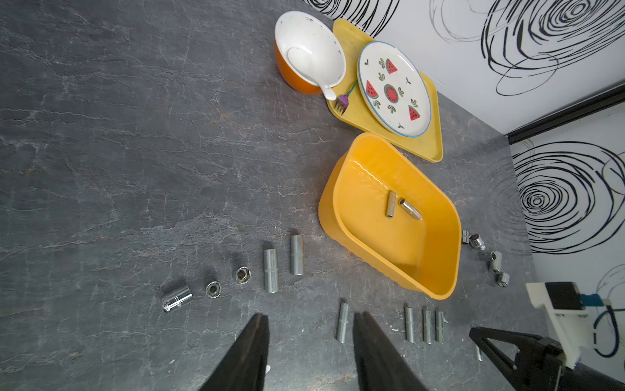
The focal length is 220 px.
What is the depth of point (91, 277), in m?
0.20
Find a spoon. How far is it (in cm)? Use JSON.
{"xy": [300, 59], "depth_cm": 36.1}
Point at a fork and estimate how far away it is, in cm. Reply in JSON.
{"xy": [341, 101], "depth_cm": 39.5}
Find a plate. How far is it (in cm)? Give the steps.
Position in the image: (391, 83)
Opposite edges: (369, 43), (417, 136)
Span in the image = √((417 − 369)² + (136 − 43)²) = 105 px
Real span ≈ 20.6 cm
Distance = focal length × real span / span in the image = 220 × 20.6 / 105 = 43.2 cm
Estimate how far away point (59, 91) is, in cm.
22.2
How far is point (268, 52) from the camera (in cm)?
35.3
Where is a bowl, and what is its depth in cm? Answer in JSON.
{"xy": [302, 31], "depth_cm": 34.2}
